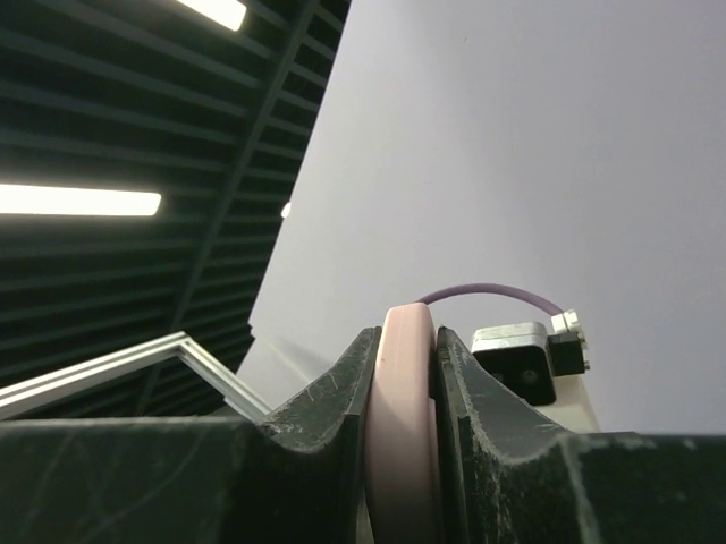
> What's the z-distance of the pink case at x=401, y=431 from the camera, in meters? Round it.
0.09 m
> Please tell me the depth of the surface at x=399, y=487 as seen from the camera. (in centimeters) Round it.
9 cm
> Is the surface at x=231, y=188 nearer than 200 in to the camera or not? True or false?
true
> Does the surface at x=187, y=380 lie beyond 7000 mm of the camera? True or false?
false
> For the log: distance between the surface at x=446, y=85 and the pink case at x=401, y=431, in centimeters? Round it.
78 cm
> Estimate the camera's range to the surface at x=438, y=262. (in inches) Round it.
33 in
